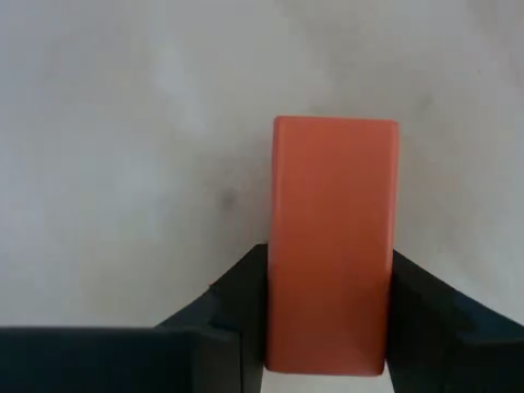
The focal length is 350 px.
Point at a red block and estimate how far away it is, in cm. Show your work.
Pixel: (333, 240)
Edges: (268, 243), (392, 248)
Size in pixels = √((392 − 268)² + (248 − 243)²) = 124 px
Actual size ≈ 2.9 cm
Depth = focal length × actual size / size in pixels = 350 × 2.9 / 124 = 8.2 cm
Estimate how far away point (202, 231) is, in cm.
11.4
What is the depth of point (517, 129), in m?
0.12
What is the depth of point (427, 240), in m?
0.12
